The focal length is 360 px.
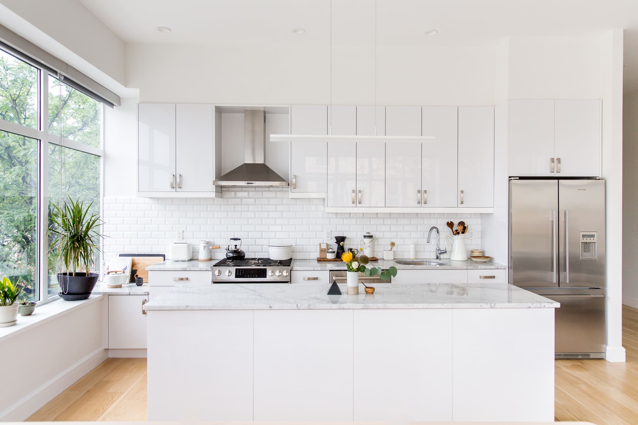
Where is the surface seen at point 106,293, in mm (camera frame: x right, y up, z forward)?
(-2158, -818, 3598)

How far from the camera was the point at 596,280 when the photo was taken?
3605 mm

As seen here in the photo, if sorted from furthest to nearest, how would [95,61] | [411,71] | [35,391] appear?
[411,71]
[95,61]
[35,391]

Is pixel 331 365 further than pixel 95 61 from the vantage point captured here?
No

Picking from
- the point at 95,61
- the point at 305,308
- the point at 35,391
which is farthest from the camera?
the point at 95,61

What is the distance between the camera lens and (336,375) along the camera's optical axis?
2150 mm

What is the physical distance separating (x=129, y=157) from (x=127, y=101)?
65 cm

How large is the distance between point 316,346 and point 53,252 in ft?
8.66

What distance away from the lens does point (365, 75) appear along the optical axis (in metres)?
3.92

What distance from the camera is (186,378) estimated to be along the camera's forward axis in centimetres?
212

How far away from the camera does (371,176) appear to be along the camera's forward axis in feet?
12.8

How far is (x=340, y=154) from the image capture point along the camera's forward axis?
12.8ft

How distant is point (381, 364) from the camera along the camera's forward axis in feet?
7.08

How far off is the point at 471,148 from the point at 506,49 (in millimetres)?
1066

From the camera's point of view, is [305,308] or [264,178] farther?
[264,178]

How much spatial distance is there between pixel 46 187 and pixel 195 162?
133 cm

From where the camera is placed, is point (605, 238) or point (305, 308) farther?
point (605, 238)

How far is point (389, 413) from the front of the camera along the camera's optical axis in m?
2.15

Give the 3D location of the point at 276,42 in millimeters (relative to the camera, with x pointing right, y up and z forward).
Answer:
(-459, 1828, 3824)

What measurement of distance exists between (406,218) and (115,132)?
141 inches

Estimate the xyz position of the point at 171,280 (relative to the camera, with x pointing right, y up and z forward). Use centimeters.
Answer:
(-151, -69, 363)

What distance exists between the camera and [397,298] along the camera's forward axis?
2287 mm

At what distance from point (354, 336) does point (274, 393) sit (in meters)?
0.59
